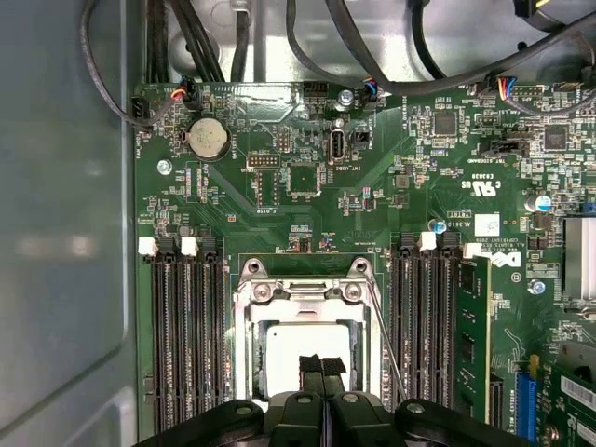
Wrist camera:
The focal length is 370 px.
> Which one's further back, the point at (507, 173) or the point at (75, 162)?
The point at (507, 173)
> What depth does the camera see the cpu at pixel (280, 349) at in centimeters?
18.5 centimeters
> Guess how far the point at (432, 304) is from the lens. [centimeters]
19.0 centimeters
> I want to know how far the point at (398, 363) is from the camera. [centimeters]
19.2 centimeters
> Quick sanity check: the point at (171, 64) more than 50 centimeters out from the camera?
No
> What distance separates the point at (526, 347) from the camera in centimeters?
19.4 centimeters
